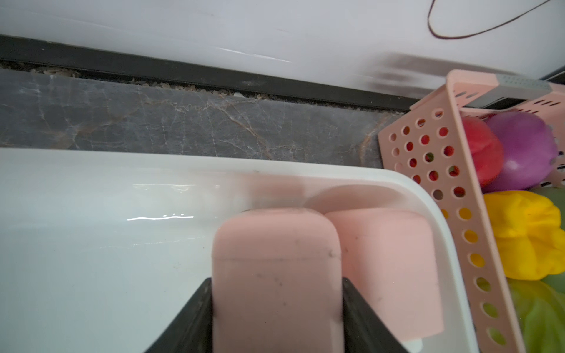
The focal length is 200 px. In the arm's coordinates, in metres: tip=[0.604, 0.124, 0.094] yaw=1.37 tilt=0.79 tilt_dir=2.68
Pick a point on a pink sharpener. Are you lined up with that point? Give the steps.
Pink sharpener: pixel (274, 259)
Spot straight below the gripper: (277, 288)
Error right in the image ≈ -0.007 m
Error up in the image ≈ 0.014 m
Image right, in the arm's axes = (cos(yaw), sin(yaw)) = (cos(1.37), sin(1.37)) = (0.199, 0.980)
Image up, in the arm's axes = (-sin(yaw), cos(yaw)) = (-0.980, 0.199)
Move = error right × image right + error up × image up = -0.007 × (0.199, 0.980) + 0.014 × (-0.980, 0.199) = (-0.015, -0.004) m
Target = tip + move = (0.604, 0.124) + (-0.015, -0.004) = (0.589, 0.120) m
Distance to move = √((-0.015)² + (-0.004)²) = 0.016 m
Lined up (within 0.02 m)? 0.016 < 0.02, so yes
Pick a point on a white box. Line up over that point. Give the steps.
White box: pixel (91, 244)
Spot straight below the gripper: (277, 288)
Error right in the image ≈ -0.112 m
Error up in the image ≈ 0.016 m
Image right, in the arm's axes = (cos(yaw), sin(yaw)) = (cos(1.37), sin(1.37)) = (0.199, 0.980)
Image up, in the arm's axes = (-sin(yaw), cos(yaw)) = (-0.980, 0.199)
Move = error right × image right + error up × image up = -0.112 × (0.199, 0.980) + 0.016 × (-0.980, 0.199) = (-0.038, -0.107) m
Target = tip + move = (0.604, 0.124) + (-0.038, -0.107) = (0.566, 0.017) m
Distance to move = √((-0.038)² + (-0.107)²) = 0.114 m
Already lined up (within 0.02 m)? 0.114 ≥ 0.02, so no
